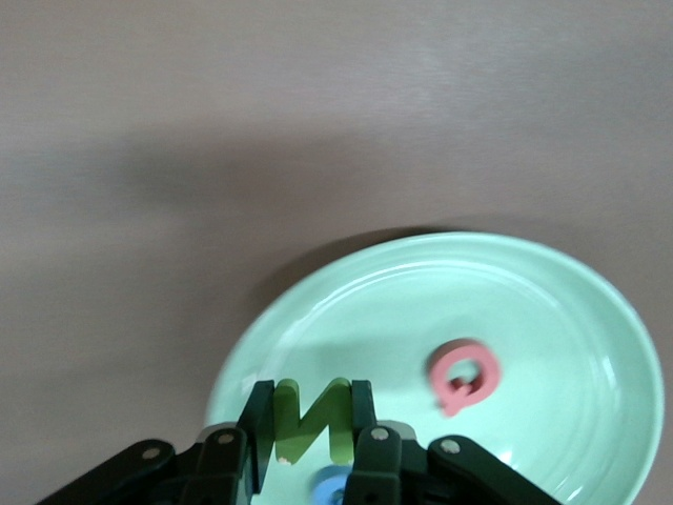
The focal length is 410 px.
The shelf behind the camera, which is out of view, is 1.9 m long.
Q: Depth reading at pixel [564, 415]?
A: 19.6 centimetres
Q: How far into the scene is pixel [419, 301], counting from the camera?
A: 17.8 centimetres
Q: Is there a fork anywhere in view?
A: No, there isn't
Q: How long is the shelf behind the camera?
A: The shelf behind the camera is 1.9 m long.
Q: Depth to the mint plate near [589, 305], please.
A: 16.9 centimetres
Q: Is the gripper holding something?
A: Yes, it is
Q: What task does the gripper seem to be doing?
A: Moving toy letters on or off a plate
